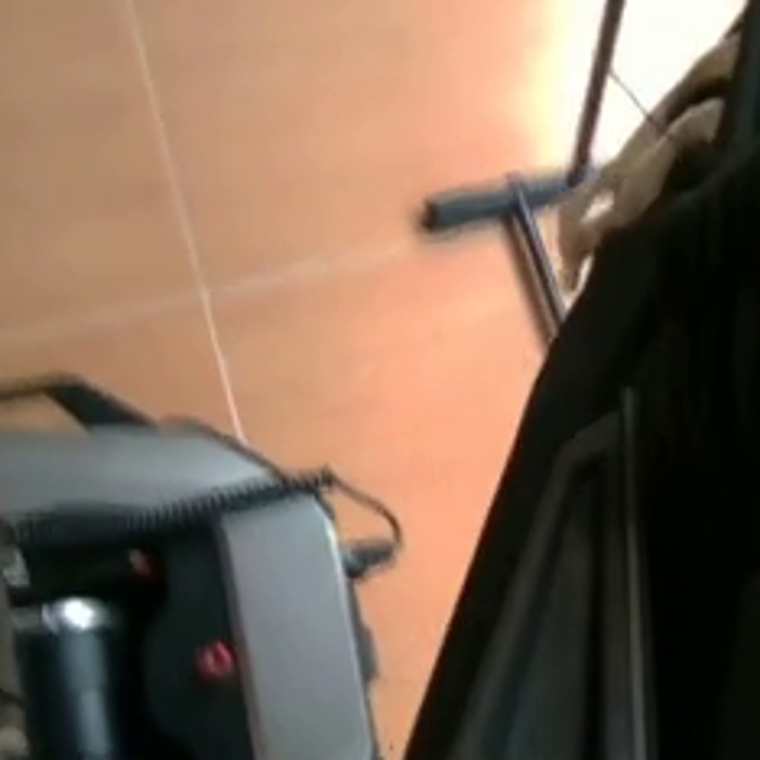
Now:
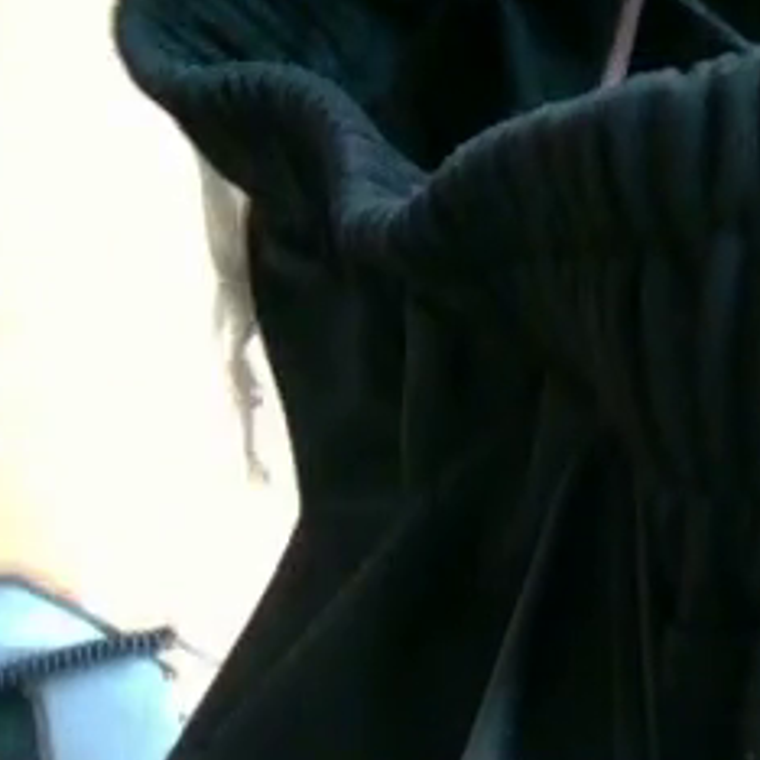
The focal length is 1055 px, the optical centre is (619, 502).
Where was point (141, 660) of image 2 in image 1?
[306, 499]
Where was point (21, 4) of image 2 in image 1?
out of view
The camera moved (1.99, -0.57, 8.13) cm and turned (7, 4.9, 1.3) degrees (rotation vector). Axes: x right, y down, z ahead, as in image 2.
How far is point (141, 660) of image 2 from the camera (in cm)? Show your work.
Match in image 1: (306, 499)
Lens distortion: small
Corrected for the turn = (306, 499) rotated by (-7, -4.9, -1.3) degrees = (204, 639)
Parallax in x = 204 - 141 = 63 px
Pixels from centre = 204 - 619 = -415 px
Depth = (focal length × move right - pixels from centre × move ahead) / parallax = (1055 × 1.99 - (-415) × 8.13) / 63 = (2099.45 - (-3373.95)) / 63 = 5473.4 / 63 = 86.9 cm
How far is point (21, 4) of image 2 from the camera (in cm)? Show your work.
Match in image 1: out of view, so can't triangulate
Depth by eye ≈ 130.1 cm
